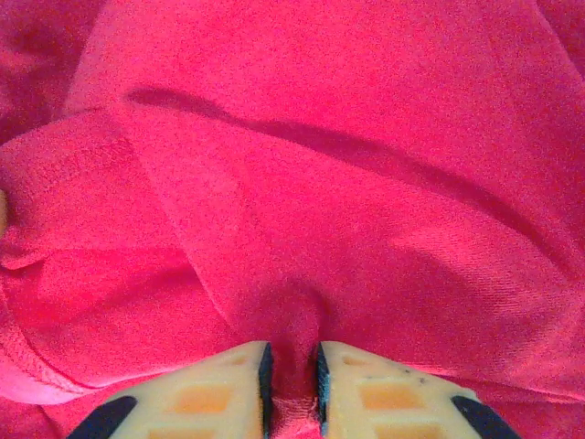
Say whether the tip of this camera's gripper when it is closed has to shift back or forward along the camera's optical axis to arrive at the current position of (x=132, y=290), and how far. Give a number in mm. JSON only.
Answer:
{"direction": "forward", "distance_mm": 21}

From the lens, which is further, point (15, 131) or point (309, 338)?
point (15, 131)

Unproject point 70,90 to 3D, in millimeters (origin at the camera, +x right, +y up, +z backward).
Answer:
(-76, 46, -122)

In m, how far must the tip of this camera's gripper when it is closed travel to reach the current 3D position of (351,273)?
0.03

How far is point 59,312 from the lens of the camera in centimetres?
11.2

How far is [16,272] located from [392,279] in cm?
11.7

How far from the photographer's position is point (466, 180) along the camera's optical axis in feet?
0.36

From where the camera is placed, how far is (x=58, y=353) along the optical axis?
10.8 cm

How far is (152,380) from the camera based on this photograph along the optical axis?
7.0 centimetres

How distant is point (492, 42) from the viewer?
11.4 centimetres

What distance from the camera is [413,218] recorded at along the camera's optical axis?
110 mm

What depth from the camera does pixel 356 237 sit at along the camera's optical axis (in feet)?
0.37

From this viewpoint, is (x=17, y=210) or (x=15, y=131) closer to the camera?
(x=17, y=210)

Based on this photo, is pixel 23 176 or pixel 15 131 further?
pixel 15 131

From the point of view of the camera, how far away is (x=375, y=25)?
0.374ft

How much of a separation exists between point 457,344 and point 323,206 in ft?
0.19

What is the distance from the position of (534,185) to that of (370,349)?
0.238ft

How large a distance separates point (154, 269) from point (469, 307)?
99mm

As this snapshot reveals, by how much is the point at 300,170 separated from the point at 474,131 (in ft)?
0.19

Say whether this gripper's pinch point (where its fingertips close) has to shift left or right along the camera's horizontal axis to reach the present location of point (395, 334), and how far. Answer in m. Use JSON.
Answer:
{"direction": "right", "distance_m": 0.031}

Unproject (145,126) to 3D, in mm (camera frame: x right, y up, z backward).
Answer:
(-45, 29, -109)

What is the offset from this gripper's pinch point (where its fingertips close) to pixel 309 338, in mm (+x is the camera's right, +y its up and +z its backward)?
(4, 4, -5)

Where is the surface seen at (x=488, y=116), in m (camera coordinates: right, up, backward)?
(0.062, 0.034, -0.114)

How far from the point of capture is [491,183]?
0.364 ft

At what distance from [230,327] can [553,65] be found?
0.13 meters
